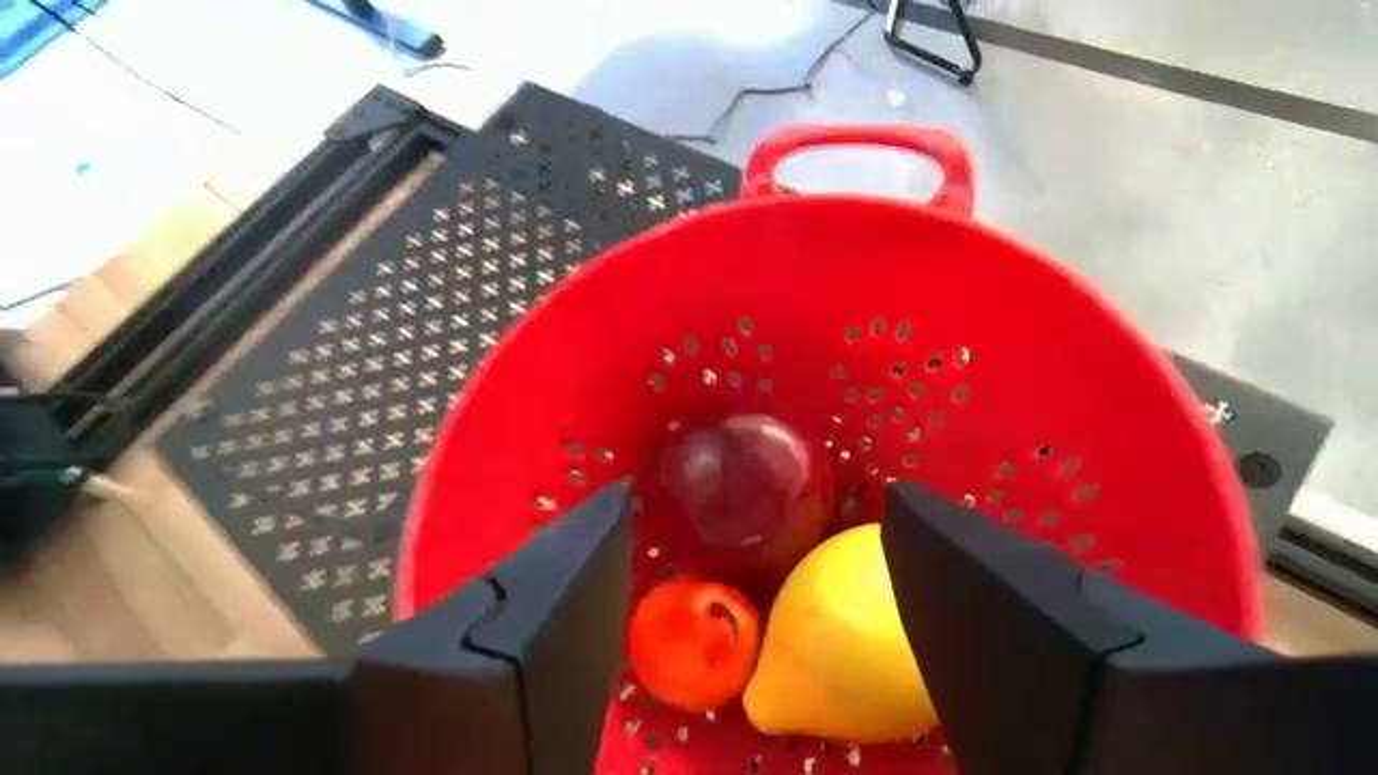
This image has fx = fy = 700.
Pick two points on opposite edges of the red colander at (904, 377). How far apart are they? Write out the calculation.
Physical size: about 13.9 cm
Edges: (480, 367), (1184, 385)
Size in the image = sqrt((1184 - 480)^2 + (385 - 367)^2) = 704 px
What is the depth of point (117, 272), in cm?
52.2
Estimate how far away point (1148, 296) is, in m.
1.260
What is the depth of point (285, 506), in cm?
23.6
